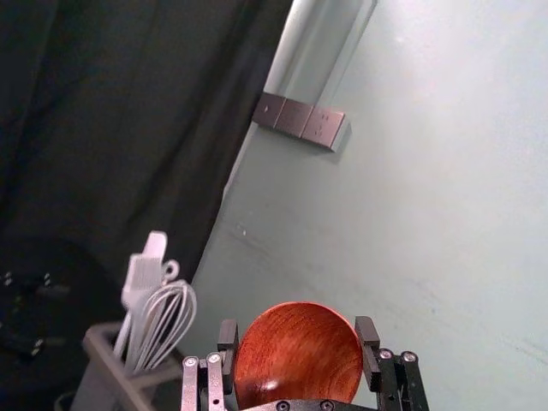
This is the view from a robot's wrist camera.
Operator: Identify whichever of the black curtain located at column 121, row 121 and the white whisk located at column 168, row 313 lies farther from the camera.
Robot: the black curtain
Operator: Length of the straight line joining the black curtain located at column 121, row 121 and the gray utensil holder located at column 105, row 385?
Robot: 25.1 in
